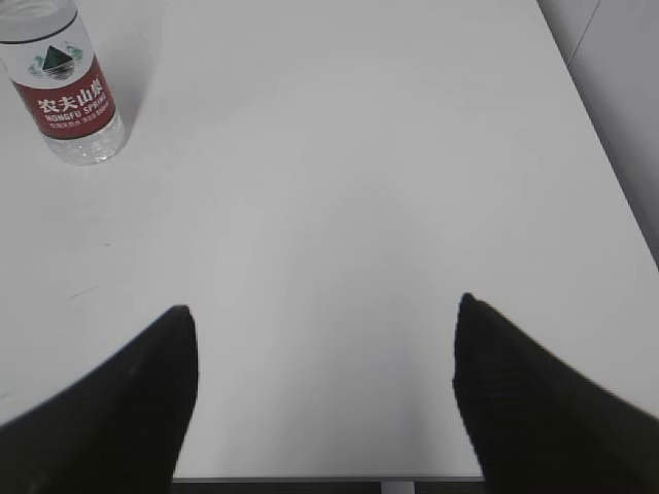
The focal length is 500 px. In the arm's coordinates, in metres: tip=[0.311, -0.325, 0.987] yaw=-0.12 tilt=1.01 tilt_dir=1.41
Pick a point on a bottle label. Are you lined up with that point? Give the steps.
Bottle label: pixel (56, 72)
Going straight down, the gripper lands at: (300, 471)
Gap right in the picture ≈ -0.179 m
Gap up in the picture ≈ 0.249 m
Picture right, in the arm's axes = (cos(yaw), sin(yaw)) = (cos(-0.12), sin(-0.12)) = (0.993, -0.120)
Picture up, in the arm's axes = (-sin(yaw), cos(yaw)) = (0.120, 0.993)
Move = gap right × picture right + gap up × picture up = -0.179 × (0.993, -0.120) + 0.249 × (0.120, 0.993) = (-0.148, 0.269) m
Goal = tip + move = (0.311, -0.325) + (-0.148, 0.269) = (0.163, -0.056) m
Distance to move = √((-0.148)² + 0.269²) = 0.307 m
Lined up (within 0.02 m)? 0.307 ≥ 0.02, so no
